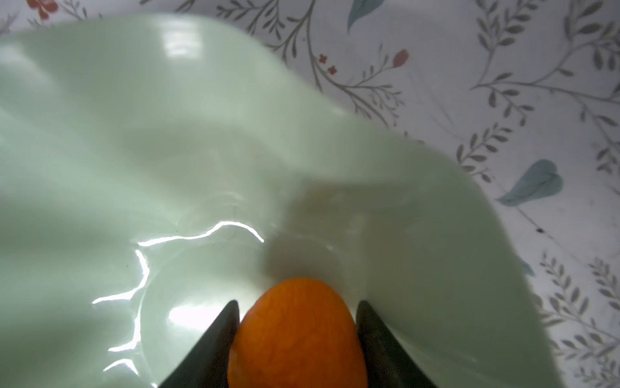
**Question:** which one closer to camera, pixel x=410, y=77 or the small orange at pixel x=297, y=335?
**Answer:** The small orange at pixel x=297, y=335, it seems.

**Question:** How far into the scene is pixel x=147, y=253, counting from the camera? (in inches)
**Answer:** Depth: 4.2 in.

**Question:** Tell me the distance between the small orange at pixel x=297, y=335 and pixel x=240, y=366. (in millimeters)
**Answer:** Just about 21 mm.

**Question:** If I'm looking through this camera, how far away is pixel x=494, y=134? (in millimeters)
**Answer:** 106 mm.

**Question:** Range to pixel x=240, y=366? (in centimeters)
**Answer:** Its depth is about 7.1 cm.

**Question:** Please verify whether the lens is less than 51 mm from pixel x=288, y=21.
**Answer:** nope

